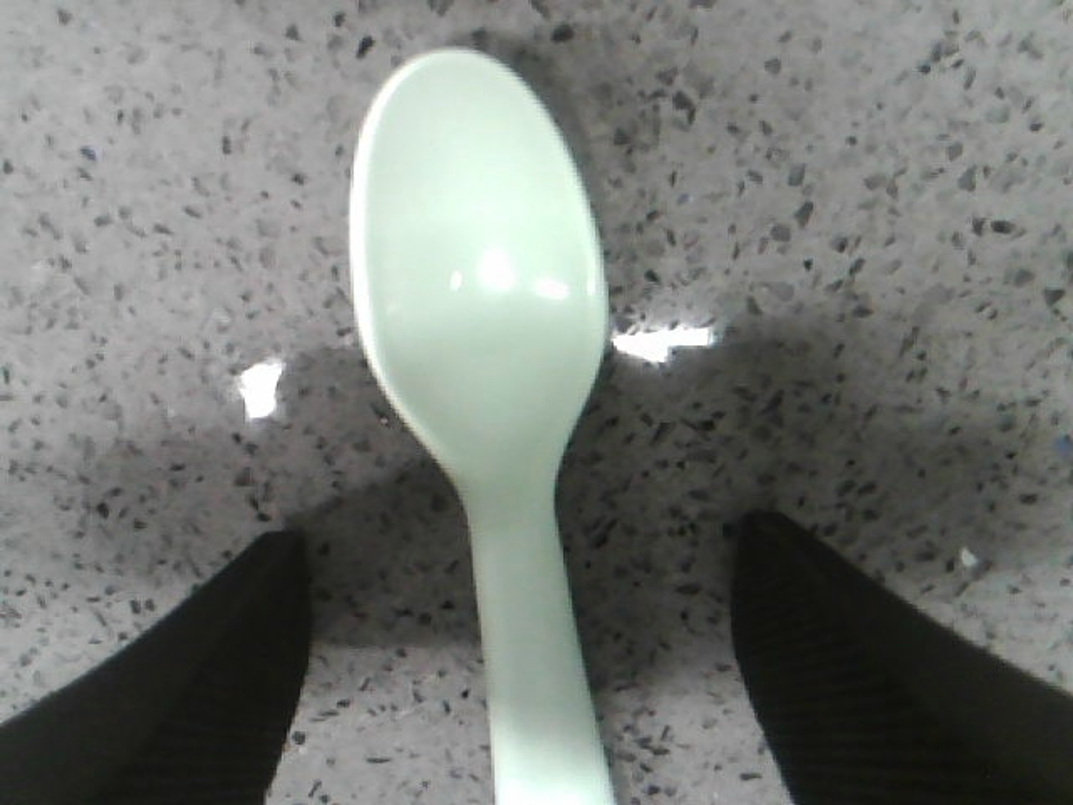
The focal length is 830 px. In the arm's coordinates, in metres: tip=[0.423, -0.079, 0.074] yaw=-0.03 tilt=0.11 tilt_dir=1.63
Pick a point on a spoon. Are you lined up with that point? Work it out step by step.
Spoon: pixel (475, 244)
Going straight down, the gripper lands at: (519, 573)
Error right in the picture: about -0.006 m
Error up in the picture: about 0.049 m
Picture right, in the arm's axes = (cos(yaw), sin(yaw)) = (cos(-0.03), sin(-0.03)) = (1.000, -0.030)
Picture up, in the arm's axes = (-sin(yaw), cos(yaw)) = (0.030, 1.000)
Move = error right * picture right + error up * picture up = -0.006 * (1.000, -0.030) + 0.049 * (0.030, 1.000) = (-0.005, 0.049) m
Goal = tip + move = (0.423, -0.079) + (-0.005, 0.049) = (0.418, -0.030) m
Distance to move = sqrt((-0.005)^2 + 0.049^2) = 0.049 m
Lined up (within 0.02 m)? 0.049 >= 0.02, so no
